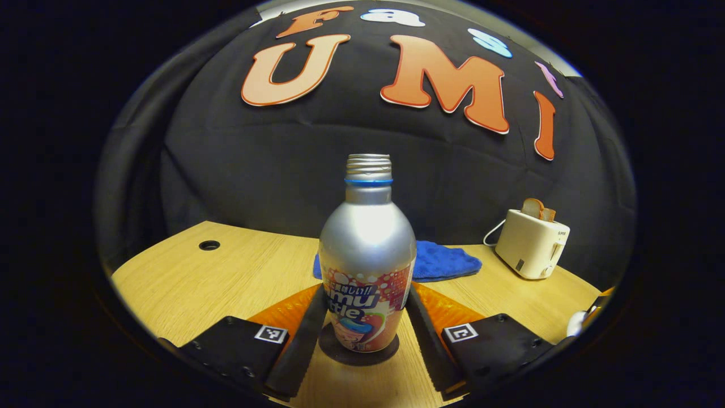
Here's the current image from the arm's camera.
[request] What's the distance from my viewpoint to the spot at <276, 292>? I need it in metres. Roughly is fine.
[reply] 0.21
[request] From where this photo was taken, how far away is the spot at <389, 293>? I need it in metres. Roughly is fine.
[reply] 0.10
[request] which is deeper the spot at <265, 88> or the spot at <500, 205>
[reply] spot at <500, 205>
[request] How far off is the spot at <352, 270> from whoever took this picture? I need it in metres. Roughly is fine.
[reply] 0.09
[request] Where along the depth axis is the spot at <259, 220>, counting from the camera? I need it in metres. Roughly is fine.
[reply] 0.39
